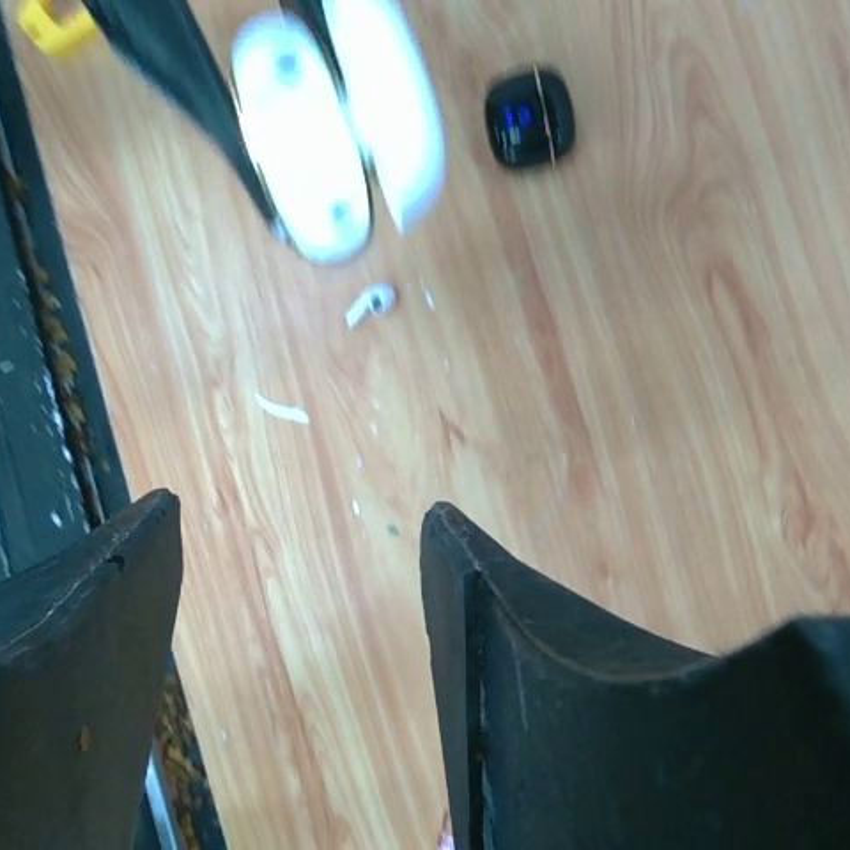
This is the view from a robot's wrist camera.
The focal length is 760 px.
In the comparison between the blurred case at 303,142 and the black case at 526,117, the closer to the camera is the blurred case.
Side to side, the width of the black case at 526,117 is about 4.6 cm.
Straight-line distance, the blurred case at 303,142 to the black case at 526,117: 27.4 cm.
